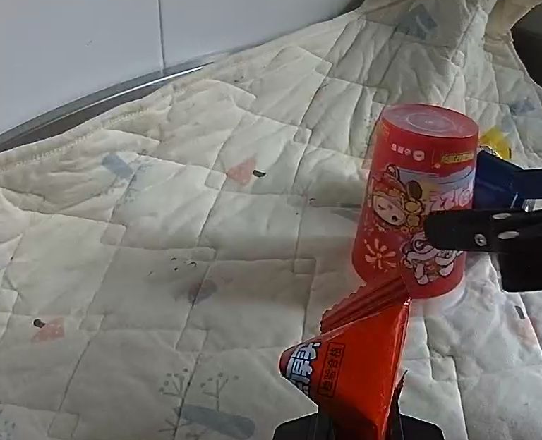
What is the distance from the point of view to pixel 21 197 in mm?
267

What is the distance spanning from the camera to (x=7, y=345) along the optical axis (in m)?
0.254

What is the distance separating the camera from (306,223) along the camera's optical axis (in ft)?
1.134

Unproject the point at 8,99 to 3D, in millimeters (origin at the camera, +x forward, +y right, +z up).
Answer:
(266, -194, 91)

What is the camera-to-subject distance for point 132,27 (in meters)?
0.316

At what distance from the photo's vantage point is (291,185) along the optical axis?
15.12 inches

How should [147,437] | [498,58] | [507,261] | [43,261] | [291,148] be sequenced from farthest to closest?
1. [498,58]
2. [291,148]
3. [43,261]
4. [147,437]
5. [507,261]

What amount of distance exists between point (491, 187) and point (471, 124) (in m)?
0.079

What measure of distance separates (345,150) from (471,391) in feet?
0.899

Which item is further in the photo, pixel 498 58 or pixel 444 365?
pixel 498 58

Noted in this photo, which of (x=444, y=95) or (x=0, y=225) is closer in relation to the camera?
(x=0, y=225)

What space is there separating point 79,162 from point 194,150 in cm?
10.7

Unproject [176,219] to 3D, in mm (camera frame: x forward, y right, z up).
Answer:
(345, -77, 2)

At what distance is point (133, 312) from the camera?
275 mm

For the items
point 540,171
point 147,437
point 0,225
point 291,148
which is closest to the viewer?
point 147,437

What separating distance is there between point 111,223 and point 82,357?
11.3cm

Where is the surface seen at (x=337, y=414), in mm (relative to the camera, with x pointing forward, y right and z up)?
(87, 13, -42)

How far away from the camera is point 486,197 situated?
0.940 feet

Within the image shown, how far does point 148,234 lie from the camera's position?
0.332 meters

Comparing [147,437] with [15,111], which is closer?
[147,437]

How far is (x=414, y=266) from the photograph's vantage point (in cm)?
24.5

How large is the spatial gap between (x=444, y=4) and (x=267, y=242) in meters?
0.332

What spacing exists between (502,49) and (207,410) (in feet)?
1.841
